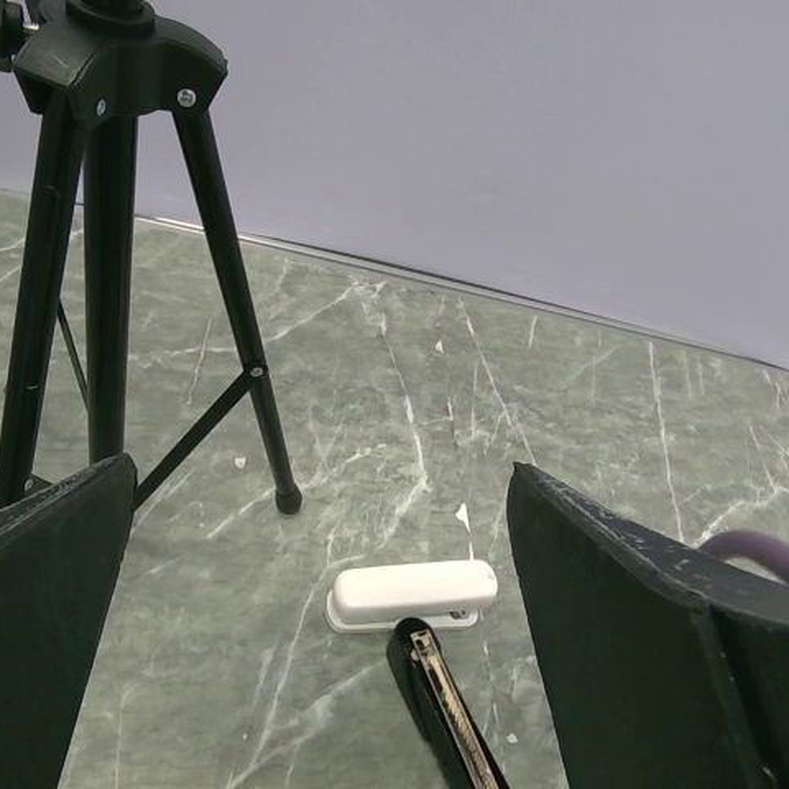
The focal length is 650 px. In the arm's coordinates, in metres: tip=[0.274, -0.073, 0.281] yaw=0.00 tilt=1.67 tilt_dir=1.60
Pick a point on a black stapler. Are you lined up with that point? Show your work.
Black stapler: at (442, 719)
Going straight down, the gripper lands at: (182, 787)
Error right in the picture ≈ 0.136 m
Error up in the picture ≈ 0.038 m
Picture right, in the arm's axes = (cos(yaw), sin(yaw)) = (cos(0.00), sin(0.00)) = (1.000, 0.000)
Picture up, in the arm's axes = (-sin(yaw), cos(yaw)) = (0.000, 1.000)
Move = error right × picture right + error up × picture up = 0.136 × (1.000, 0.000) + 0.038 × (0.000, 1.000) = (0.136, 0.038) m
Target = tip + move = (0.274, -0.073) + (0.136, 0.038) = (0.410, -0.035) m
Length of the move = √(0.136² + 0.038²) = 0.141 m
Lined up (within 0.02 m)? 0.141 ≥ 0.02, so no
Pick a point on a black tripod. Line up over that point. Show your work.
Black tripod: at (101, 64)
Going straight down, the gripper lands at: (182, 787)
Error right in the picture ≈ -0.081 m
Error up in the picture ≈ 0.108 m
Picture right, in the arm's axes = (cos(yaw), sin(yaw)) = (cos(0.00), sin(0.00)) = (1.000, 0.000)
Picture up, in the arm's axes = (-sin(yaw), cos(yaw)) = (0.000, 1.000)
Move = error right × picture right + error up × picture up = -0.081 × (1.000, 0.000) + 0.108 × (0.000, 1.000) = (-0.081, 0.108) m
Target = tip + move = (0.274, -0.073) + (-0.081, 0.108) = (0.193, 0.035) m
Length of the move = √((-0.081)² + 0.108²) = 0.135 m
Lined up to begin with (within 0.02 m)? 0.135 ≥ 0.02, so no
